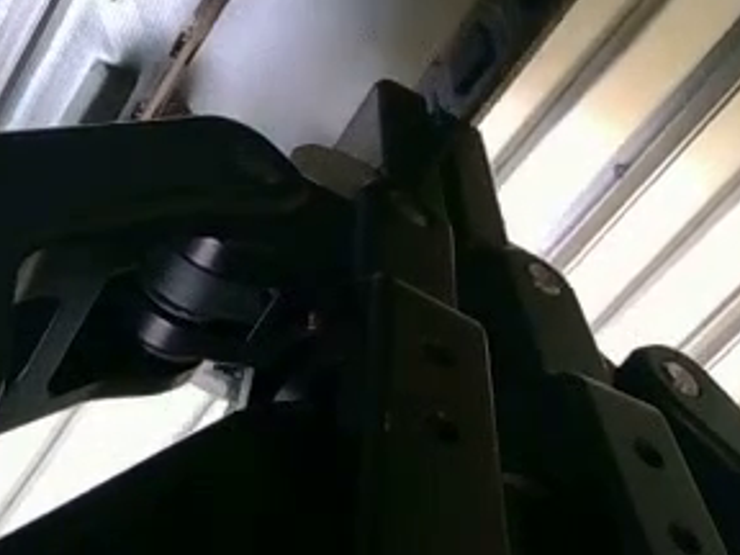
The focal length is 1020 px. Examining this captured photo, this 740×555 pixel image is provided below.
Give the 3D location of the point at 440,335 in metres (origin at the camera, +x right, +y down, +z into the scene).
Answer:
(0.006, 0.005, 0.094)

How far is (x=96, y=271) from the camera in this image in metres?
0.10

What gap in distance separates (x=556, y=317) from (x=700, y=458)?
21 millimetres

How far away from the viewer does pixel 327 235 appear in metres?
0.11

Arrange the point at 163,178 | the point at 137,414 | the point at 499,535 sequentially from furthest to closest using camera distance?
the point at 137,414
the point at 163,178
the point at 499,535

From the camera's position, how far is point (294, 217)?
10.7 centimetres

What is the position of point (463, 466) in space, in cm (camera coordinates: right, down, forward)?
(0.7, 1.4, 7.9)

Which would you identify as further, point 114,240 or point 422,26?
point 422,26

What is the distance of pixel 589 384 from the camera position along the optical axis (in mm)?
97

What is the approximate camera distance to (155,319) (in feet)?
0.35

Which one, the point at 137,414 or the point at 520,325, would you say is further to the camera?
the point at 137,414

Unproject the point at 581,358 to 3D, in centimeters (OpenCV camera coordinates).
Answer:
(2.2, 0.8, 10.8)

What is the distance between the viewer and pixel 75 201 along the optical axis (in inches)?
3.55

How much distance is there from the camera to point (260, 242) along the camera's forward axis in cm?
10.4

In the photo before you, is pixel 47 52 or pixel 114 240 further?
pixel 47 52

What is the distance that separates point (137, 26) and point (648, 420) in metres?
0.11

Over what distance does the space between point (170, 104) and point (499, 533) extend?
0.12 m

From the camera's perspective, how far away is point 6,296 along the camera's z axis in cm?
7.9

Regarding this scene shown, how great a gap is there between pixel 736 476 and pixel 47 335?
6.8 centimetres

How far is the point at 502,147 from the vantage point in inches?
7.39

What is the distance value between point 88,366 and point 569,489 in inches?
2.00

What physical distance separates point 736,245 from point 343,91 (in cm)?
8.6

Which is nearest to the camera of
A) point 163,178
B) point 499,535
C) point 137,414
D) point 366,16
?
point 499,535
